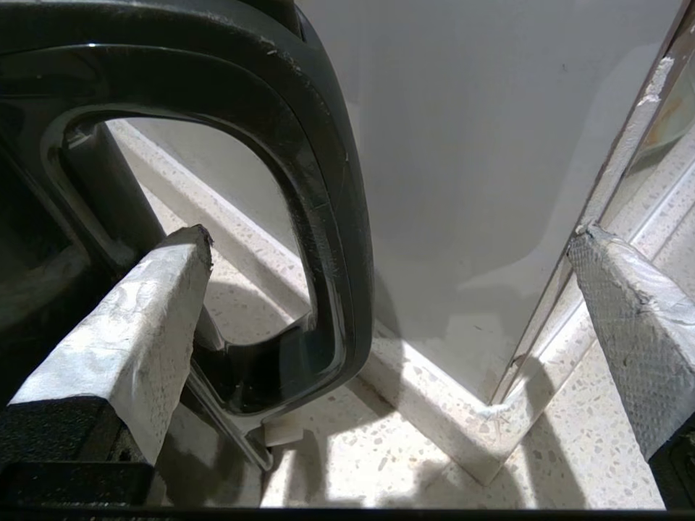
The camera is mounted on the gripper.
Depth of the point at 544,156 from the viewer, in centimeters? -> Estimated at 10.7 cm.
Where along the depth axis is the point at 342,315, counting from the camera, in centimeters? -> It's roughly 12.9 cm from the lens.
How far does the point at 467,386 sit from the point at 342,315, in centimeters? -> It comes to 10.9 cm.
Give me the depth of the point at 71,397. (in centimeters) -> The camera is 8.0 cm from the point at 71,397.
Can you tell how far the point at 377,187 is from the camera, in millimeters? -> The point at 377,187 sits about 160 mm away.
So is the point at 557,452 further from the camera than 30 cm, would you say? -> No
